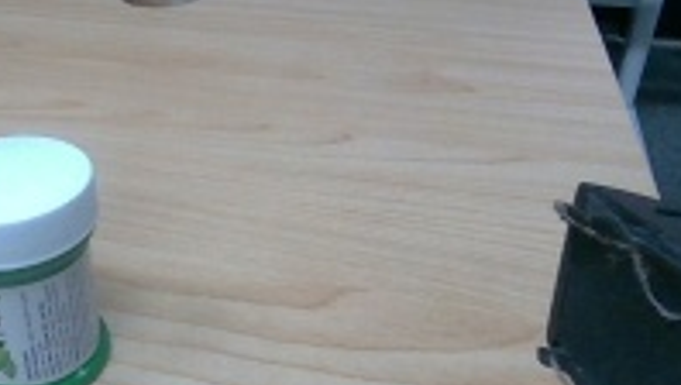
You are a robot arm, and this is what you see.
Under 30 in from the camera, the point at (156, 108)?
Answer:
Yes
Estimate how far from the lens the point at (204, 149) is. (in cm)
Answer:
Maybe 28.9 cm.
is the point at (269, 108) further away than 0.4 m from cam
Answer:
No
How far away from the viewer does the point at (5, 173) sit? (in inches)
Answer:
The depth is 6.2 in.
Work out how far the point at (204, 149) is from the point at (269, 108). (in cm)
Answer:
roughly 4.8 cm
